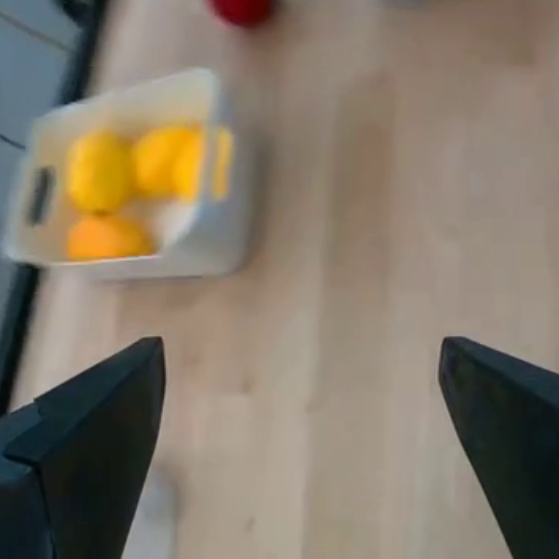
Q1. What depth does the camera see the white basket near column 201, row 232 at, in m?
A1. 0.345

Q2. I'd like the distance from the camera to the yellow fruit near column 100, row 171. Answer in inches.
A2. 16.0

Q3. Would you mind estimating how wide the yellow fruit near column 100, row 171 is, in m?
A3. 0.050

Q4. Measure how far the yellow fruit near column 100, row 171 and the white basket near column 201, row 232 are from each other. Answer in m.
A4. 0.119

